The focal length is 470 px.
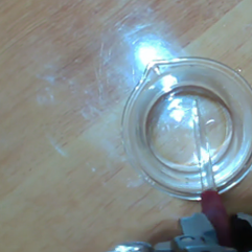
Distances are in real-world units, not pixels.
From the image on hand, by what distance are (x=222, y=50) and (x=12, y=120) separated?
15.6 centimetres

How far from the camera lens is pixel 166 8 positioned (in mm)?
329

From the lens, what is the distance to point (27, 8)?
0.34m

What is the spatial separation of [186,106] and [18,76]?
4.78 inches

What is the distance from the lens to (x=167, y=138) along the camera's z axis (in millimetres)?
327

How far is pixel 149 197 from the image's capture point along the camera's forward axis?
32.8 centimetres

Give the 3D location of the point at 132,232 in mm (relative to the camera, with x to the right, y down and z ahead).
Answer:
(4, 74, 329)

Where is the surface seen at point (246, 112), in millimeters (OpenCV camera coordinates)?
(82, -9, 322)

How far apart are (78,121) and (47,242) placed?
87mm

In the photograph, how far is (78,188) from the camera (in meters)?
0.33

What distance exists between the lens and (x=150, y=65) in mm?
330

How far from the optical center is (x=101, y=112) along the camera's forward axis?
0.33m

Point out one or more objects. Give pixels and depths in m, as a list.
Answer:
- cup [153,88]: 0.329 m
- dropper [200,146]: 0.325 m

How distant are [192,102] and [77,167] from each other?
3.64 inches

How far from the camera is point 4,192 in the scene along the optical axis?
339 mm
